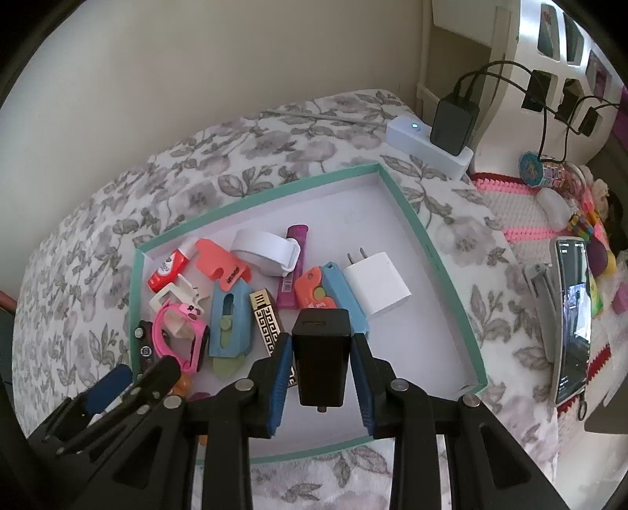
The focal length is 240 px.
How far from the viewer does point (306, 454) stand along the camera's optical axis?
0.137 metres

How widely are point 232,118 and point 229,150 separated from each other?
5.87 inches

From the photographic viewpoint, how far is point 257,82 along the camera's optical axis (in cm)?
33.5

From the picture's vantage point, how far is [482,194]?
24.5 cm

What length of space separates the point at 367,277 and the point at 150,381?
163 millimetres

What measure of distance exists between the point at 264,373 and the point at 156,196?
0.349 metres

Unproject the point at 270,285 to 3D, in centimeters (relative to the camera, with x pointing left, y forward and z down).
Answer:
(4.3, 21.3, 0.8)

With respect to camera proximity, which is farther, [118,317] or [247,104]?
[247,104]

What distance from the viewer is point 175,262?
217mm

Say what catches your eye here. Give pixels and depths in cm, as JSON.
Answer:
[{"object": "white wall charger cube", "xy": [376, 288], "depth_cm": 17.4}, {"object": "black rectangular plug-in charger block", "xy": [321, 360], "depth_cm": 11.4}]

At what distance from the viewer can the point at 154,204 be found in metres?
0.281

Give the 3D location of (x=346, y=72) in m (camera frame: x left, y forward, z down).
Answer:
(-0.054, 0.345, -0.398)

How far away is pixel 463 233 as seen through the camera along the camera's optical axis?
0.708 feet

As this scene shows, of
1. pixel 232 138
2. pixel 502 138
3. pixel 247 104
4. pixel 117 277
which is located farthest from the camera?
pixel 247 104

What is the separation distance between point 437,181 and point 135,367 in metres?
0.381

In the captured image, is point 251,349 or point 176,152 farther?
point 176,152

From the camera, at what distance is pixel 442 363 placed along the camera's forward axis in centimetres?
17.0

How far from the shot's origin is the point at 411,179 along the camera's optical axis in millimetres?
251
